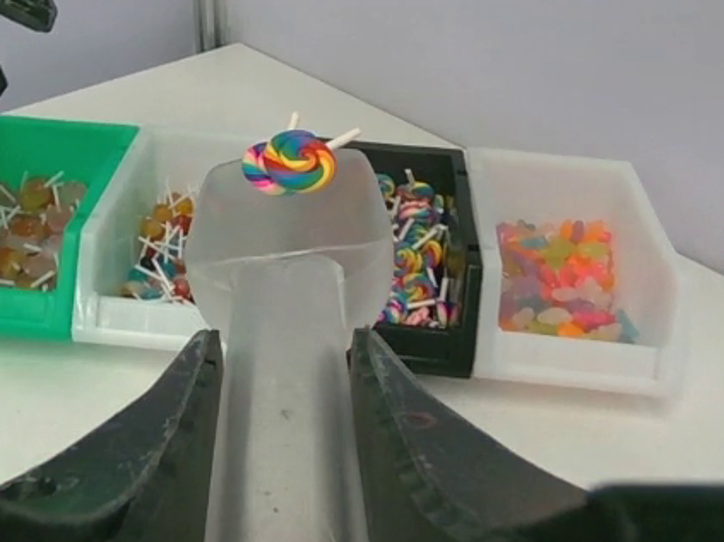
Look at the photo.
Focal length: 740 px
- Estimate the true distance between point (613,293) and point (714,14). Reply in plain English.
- The distance of point (613,293) from point (714,14) is about 19.8 centimeters.
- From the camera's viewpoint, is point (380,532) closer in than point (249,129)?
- yes
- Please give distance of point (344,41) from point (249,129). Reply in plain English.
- In the real scene, point (344,41) and point (249,129) are separated by 14.8 centimeters, point to point.
